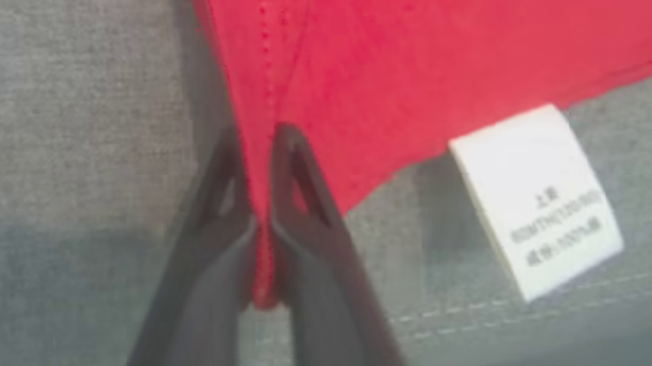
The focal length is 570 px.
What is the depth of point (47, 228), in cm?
10.5
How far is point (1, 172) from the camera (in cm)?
10.2
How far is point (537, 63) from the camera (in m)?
0.125
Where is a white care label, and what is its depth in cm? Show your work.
Pixel: (537, 199)
Edge pixels: (501, 124), (577, 276)
Apparent span = √((577 - 501)² + (276 - 124)²) = 170 px
Actual span ≈ 3.3 cm
Depth = focal length × actual span / apparent span = 570 × 3.3 / 170 = 11.1 cm
